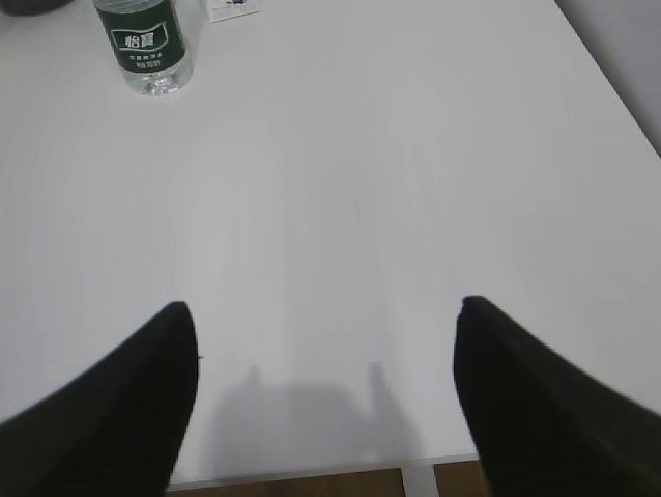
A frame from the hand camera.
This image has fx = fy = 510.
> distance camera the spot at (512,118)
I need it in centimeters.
39.2 centimeters
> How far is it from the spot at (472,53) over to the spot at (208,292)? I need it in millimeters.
306 millimeters
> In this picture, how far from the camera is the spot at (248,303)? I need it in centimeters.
30.8 centimeters
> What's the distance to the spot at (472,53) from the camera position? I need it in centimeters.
43.8 centimeters
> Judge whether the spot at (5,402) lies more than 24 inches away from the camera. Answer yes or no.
No
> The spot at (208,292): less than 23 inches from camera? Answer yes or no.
Yes
